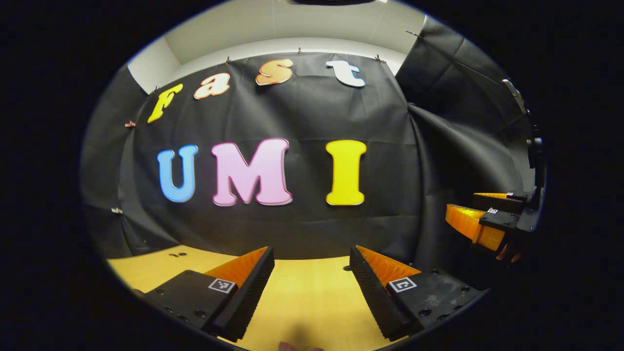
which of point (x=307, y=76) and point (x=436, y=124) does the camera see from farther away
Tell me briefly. Point (x=307, y=76), by depth.
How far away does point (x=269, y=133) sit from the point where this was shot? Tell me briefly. Approximately 0.649 m.
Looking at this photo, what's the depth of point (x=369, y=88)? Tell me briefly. The depth is 0.666 m.
